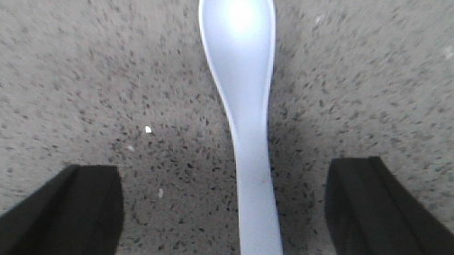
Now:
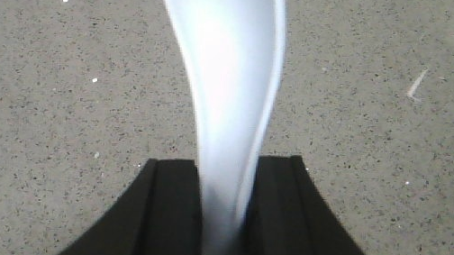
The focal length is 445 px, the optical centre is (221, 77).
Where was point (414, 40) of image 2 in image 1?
out of view
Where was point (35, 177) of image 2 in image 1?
[114, 7]
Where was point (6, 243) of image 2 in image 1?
[74, 96]
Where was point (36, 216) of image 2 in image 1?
[115, 65]
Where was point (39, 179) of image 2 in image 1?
[119, 12]
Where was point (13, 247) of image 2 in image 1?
[82, 103]
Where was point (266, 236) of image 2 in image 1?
on the gripper
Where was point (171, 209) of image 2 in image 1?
on the gripper
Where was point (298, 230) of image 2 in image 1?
on the gripper
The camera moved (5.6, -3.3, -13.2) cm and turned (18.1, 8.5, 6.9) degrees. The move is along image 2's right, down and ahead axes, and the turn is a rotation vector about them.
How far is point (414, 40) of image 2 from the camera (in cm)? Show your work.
Same point in image 1: out of view, so can't triangulate
Depth by eye ≈ 45.0 cm
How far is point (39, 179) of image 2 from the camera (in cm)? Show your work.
Same point in image 1: (119, 12)
Lens distortion: small
With the camera's turn undone = (119, 12) rotated by (-18.1, -8.5, -6.9) degrees = (46, 172)
Shift in x = 46 − 39 = 7 px, too small to triangulate
Depth by eye ≈ 35.7 cm
